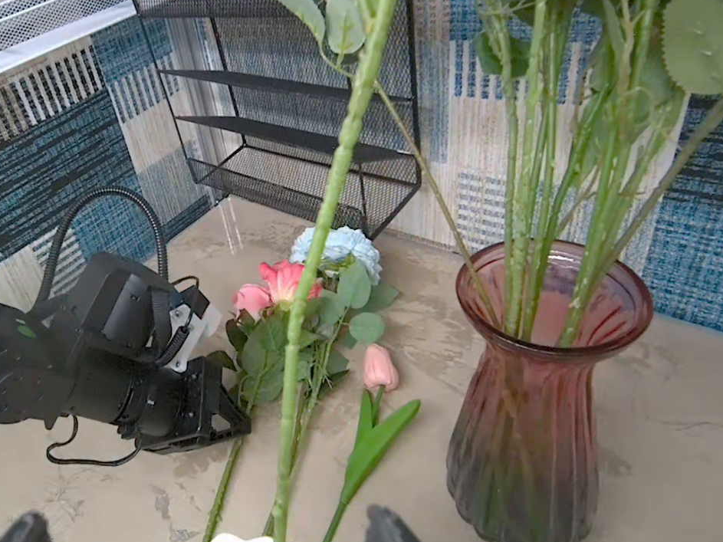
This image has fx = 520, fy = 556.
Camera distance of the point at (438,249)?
762 mm
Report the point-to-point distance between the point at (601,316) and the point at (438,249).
403 mm
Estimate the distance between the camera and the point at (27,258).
675 mm
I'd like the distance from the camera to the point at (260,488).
497 mm
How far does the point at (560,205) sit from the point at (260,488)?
341 mm
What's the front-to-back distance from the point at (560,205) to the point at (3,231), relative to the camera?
259 mm
